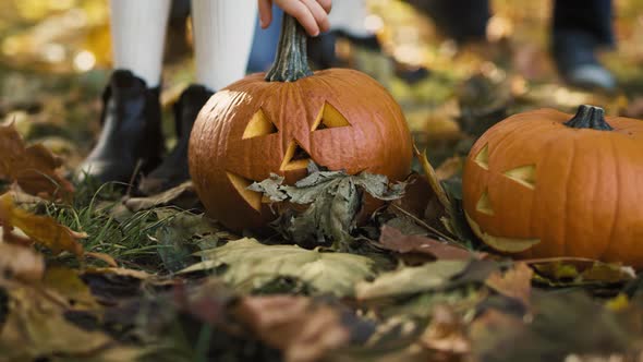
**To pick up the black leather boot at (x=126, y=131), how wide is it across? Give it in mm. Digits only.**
87

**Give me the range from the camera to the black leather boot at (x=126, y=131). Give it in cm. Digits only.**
142.1

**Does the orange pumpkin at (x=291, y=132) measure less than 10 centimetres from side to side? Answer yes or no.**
no

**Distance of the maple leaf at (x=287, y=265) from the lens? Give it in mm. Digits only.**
992

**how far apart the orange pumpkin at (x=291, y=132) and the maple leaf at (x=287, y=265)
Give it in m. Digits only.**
0.191

